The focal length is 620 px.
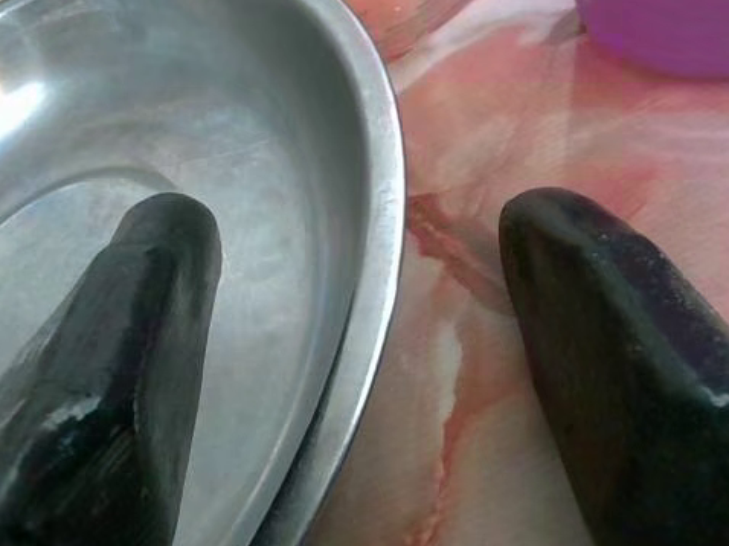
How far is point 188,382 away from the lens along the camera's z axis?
0.08 m

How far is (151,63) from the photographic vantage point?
15.9cm

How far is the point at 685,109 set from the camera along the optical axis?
0.363 feet

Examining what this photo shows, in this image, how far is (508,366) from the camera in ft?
0.32

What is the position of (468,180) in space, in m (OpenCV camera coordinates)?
(0.020, -0.018, 0.121)

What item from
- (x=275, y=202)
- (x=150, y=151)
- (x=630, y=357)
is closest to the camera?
(x=630, y=357)

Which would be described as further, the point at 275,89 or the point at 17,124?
the point at 17,124

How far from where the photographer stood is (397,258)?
87mm

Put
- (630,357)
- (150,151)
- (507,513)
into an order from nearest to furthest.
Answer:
1. (630,357)
2. (507,513)
3. (150,151)

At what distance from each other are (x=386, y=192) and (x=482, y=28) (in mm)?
70

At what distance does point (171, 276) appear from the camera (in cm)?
7.2

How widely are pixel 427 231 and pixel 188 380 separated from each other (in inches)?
2.22

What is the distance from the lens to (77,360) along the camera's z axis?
5.9cm

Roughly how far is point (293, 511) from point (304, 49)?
3.63 inches

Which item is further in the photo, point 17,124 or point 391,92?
point 17,124

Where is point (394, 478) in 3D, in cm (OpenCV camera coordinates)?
(0.4, 3.2, 9.7)

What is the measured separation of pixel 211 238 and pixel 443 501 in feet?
0.17

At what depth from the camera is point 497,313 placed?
104mm

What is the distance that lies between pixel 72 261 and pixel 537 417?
0.381 ft

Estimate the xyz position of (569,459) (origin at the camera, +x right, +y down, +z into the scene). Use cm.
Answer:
(2.7, 2.5, 8.5)

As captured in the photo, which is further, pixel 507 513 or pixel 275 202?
pixel 275 202

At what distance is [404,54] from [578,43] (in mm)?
40

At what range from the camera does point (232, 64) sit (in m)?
0.15
